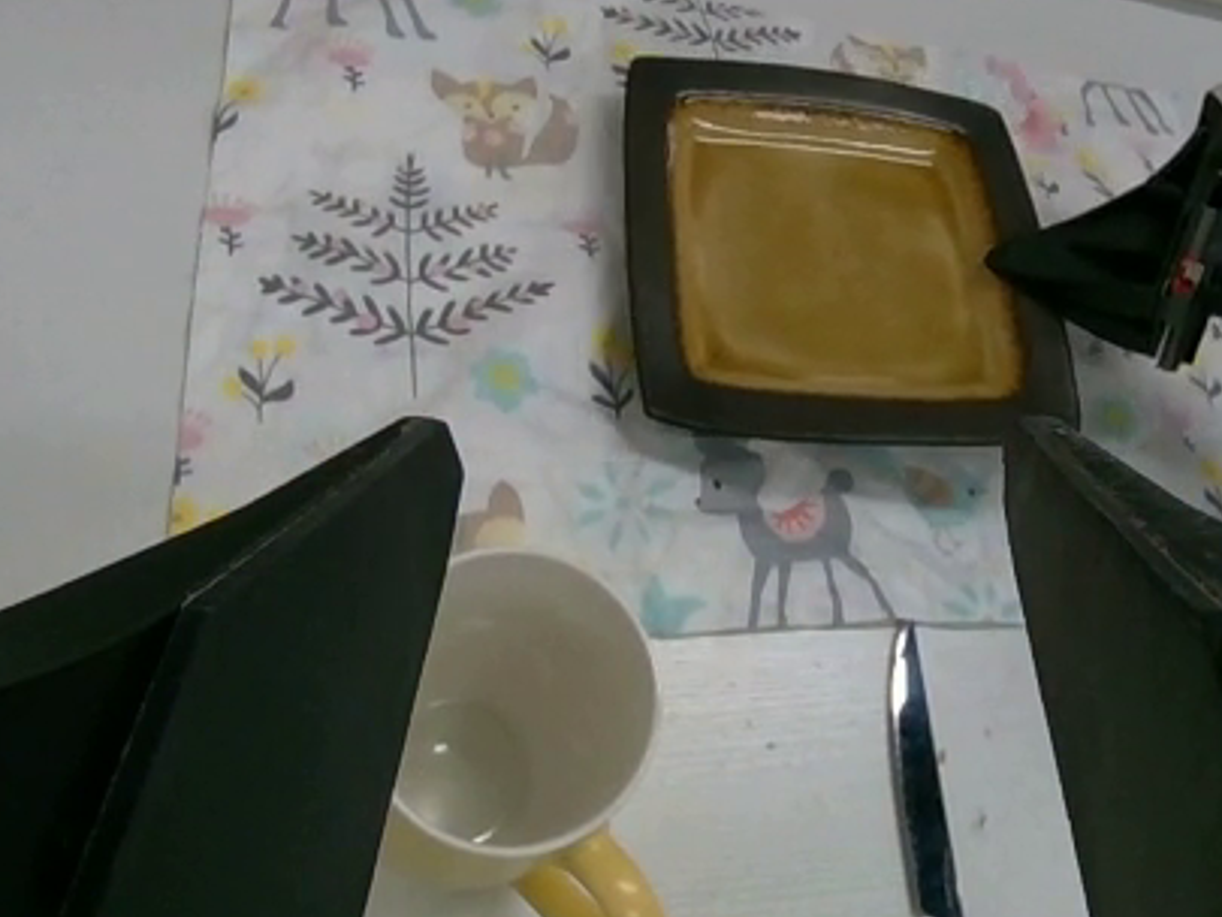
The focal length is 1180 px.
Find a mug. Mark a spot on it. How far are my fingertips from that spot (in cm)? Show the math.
Where the fingertips would meet: pixel (722, 438), depth ≈ 14.9 cm
Mug: pixel (535, 713), depth ≈ 37.5 cm
Ahead = object depth - fingertip depth = 37.5 - 14.9 = 22.6 cm
Right of the fingertips ≈ -6.9 cm
Down from the fingertips ≈ 11.2 cm
Distance = sqrt(ahead^2 + right^2 + down^2) = sqrt(22.6^2 + (-6.9)^2 + 11.2^2) = 26.1 cm
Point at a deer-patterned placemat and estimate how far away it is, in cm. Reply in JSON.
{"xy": [414, 239], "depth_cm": 48.6}
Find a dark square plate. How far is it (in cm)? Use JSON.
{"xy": [918, 203], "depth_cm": 59.8}
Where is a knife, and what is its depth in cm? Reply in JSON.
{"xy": [918, 776], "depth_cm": 44.0}
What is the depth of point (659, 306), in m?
0.492
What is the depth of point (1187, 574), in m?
0.091
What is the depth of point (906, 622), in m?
0.475
